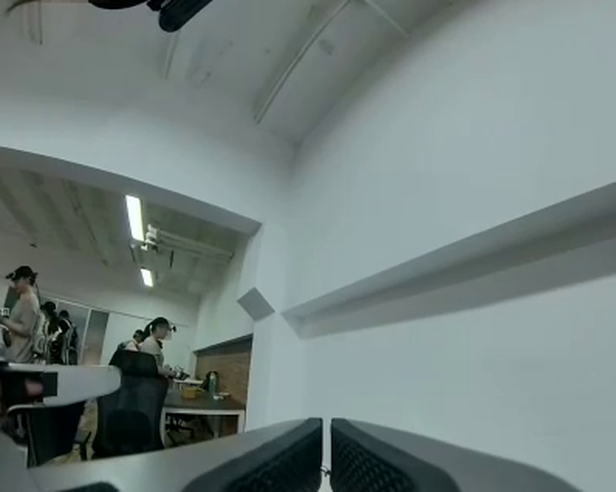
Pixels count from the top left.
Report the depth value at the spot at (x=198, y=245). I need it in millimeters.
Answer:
It's roughly 3584 mm from the lens.
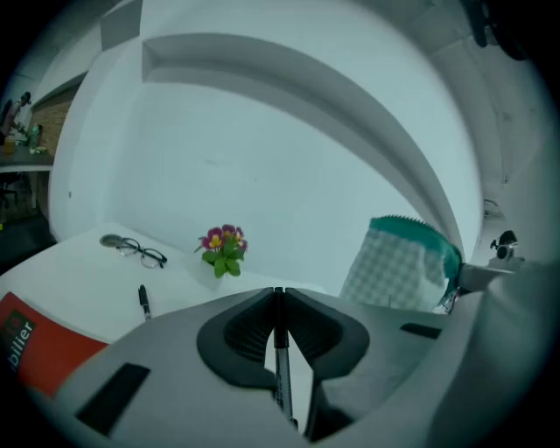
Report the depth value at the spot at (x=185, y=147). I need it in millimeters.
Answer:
It's roughly 394 mm from the lens.
